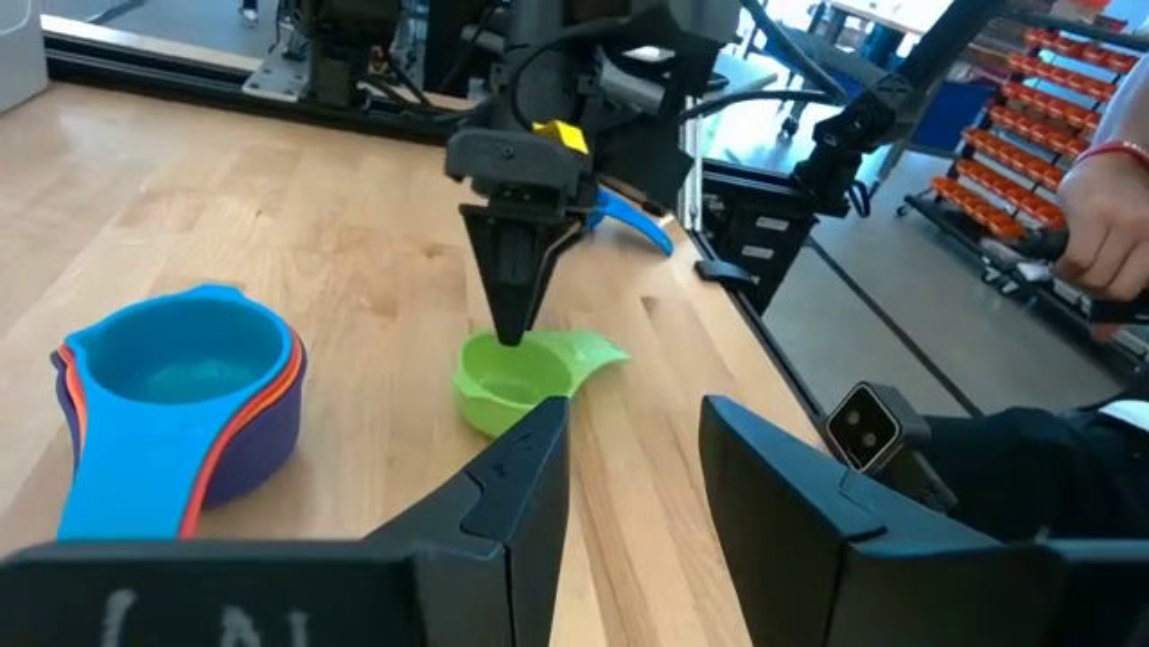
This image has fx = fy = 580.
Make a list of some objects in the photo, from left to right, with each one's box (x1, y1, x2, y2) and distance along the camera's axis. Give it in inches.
- blue plastic handle: [57, 286, 293, 541]; 9.9 in
- blue bin: [910, 81, 998, 151]; 144.5 in

